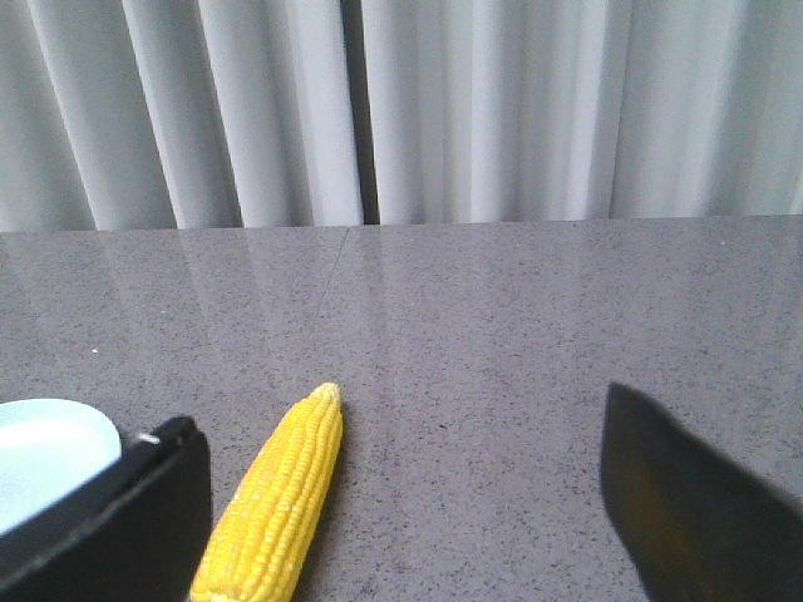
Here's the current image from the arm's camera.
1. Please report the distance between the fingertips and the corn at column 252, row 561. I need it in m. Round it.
Something like 0.23 meters.
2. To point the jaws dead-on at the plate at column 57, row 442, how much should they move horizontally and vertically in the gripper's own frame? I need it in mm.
Move 254 millimeters to the left and 195 millimeters down.
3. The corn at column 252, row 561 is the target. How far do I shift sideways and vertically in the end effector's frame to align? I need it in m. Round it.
To line the gripper up with the corn at column 252, row 561 in its own frame, it should move 0.08 meters to the left and 0.17 meters down.
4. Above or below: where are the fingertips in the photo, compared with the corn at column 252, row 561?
In the photo, the fingertips are above the corn at column 252, row 561.
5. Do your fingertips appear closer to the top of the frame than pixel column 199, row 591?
Yes.
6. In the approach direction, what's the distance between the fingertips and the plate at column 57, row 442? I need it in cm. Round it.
Around 29 centimeters forward.
